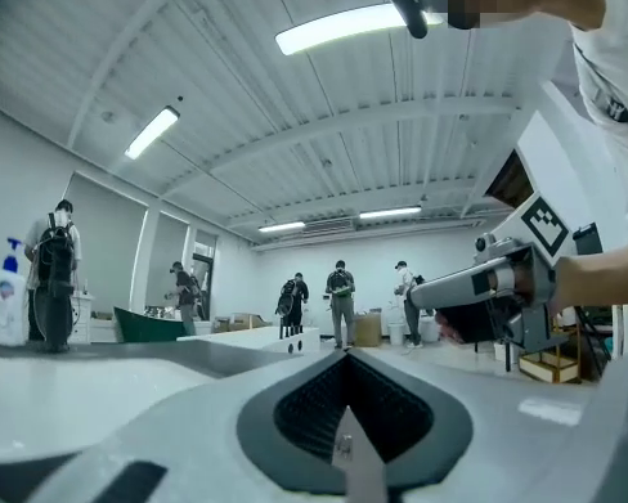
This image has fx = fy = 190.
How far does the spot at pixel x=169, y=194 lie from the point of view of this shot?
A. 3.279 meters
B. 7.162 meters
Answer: A. 3.279 meters
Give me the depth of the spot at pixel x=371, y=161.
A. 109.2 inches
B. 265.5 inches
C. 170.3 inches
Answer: A. 109.2 inches
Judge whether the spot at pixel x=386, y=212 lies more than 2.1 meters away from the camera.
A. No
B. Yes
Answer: B. Yes
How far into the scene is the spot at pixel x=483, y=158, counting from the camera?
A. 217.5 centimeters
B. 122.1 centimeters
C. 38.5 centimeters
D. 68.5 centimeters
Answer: A. 217.5 centimeters
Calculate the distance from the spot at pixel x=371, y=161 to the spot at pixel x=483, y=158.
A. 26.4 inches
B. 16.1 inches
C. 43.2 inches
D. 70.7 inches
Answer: D. 70.7 inches
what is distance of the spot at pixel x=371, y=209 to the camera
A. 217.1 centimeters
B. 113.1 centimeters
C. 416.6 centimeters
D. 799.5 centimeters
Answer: C. 416.6 centimeters
